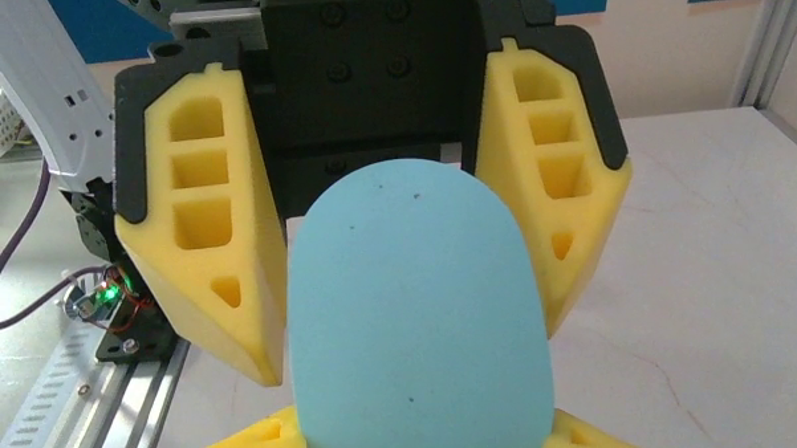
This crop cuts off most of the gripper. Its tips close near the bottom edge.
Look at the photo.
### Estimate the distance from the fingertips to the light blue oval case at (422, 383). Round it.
approx. 1 in

